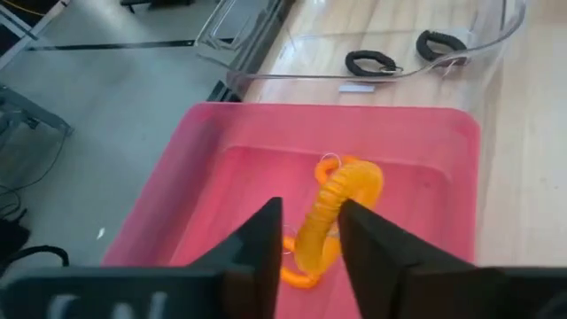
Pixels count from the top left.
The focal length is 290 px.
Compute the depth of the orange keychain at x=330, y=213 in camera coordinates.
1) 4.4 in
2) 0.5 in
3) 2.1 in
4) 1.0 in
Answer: 1)
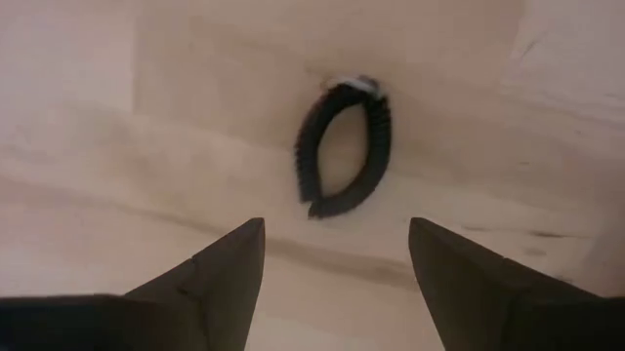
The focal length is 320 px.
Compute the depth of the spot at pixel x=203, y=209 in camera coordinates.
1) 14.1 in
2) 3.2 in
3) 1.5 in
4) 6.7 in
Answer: 4)
